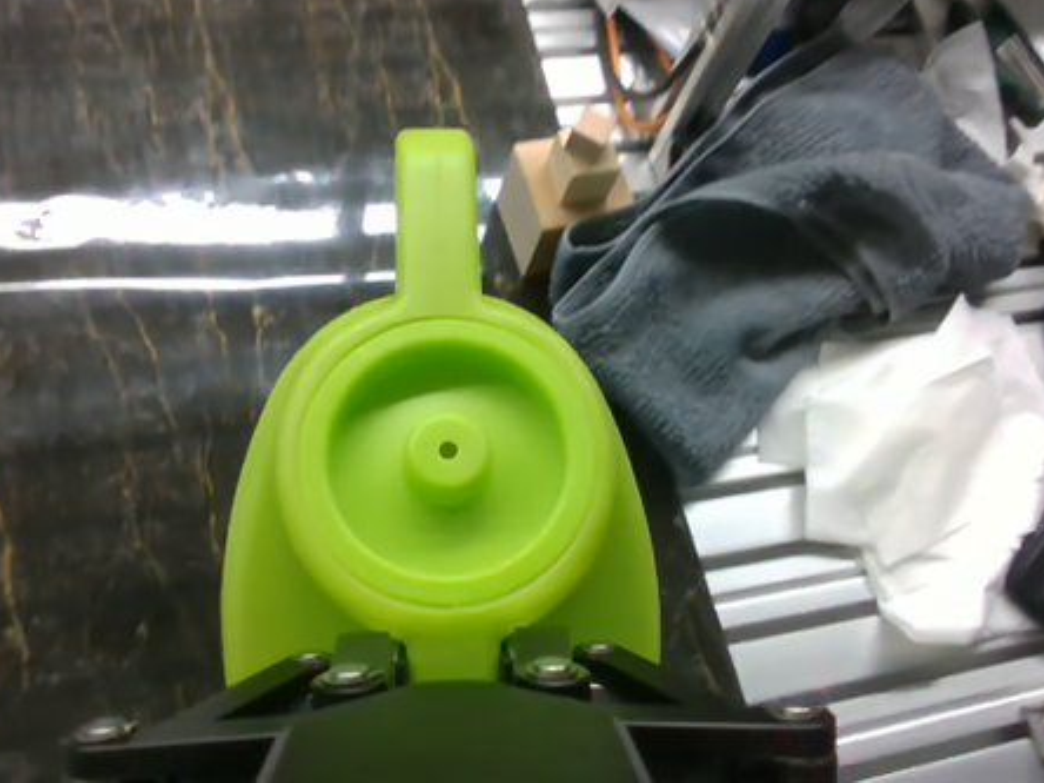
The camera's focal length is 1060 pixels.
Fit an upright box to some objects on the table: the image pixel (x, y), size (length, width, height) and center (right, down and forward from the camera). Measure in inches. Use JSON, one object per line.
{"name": "wooden block", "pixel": [534, 217], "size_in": [2.4, 2.2, 2.6], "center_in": [0.7, -4.3, 24.9]}

